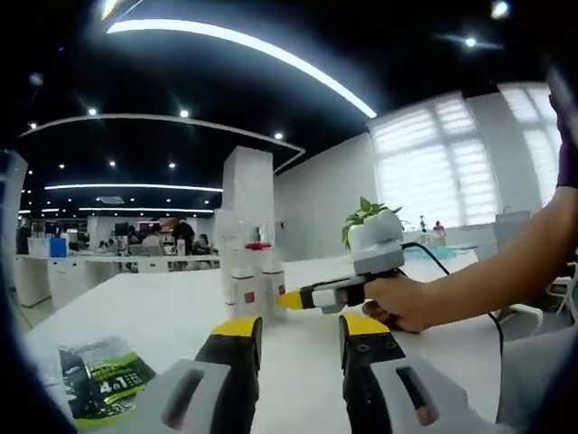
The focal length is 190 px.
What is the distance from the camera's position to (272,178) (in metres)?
3.041

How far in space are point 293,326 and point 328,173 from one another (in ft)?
9.727

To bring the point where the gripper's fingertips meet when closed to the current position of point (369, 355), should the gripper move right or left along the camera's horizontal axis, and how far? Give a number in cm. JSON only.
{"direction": "right", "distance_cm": 3.4}

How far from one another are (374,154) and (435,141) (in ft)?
3.051

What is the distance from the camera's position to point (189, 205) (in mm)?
4708

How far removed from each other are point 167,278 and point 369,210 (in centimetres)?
113.0

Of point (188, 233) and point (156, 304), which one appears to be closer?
point (156, 304)

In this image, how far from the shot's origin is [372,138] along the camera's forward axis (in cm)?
241.7

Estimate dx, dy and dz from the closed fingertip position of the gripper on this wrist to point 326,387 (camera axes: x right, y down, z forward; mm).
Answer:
(26, 78, -11)

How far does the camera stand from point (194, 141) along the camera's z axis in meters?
2.673

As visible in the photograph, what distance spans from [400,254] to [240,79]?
232.5 centimetres

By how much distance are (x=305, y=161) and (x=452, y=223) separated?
263.6cm

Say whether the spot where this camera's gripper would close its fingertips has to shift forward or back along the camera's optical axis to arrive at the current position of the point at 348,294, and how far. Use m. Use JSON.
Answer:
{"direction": "forward", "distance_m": 0.094}

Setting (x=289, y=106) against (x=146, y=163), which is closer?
(x=289, y=106)

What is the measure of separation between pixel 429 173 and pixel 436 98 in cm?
114.5

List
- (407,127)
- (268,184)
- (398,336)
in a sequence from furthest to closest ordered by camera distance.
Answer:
(268,184) > (407,127) > (398,336)

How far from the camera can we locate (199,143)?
9.033 feet

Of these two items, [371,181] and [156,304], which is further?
[371,181]

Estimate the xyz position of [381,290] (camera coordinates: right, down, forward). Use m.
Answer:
(0.096, 0.071, 0.194)

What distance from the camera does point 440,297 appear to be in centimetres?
15.3

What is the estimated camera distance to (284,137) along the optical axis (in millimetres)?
2815

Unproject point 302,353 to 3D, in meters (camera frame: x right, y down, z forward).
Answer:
(0.006, 0.135, 0.174)

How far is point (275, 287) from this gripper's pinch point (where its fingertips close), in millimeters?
159

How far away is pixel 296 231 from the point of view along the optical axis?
344.4 cm

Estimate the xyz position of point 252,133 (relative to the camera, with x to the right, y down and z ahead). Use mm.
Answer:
(-673, -1426, 2575)

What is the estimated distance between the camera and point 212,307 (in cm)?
32.5

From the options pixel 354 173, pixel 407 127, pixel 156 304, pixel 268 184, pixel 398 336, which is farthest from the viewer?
pixel 268 184
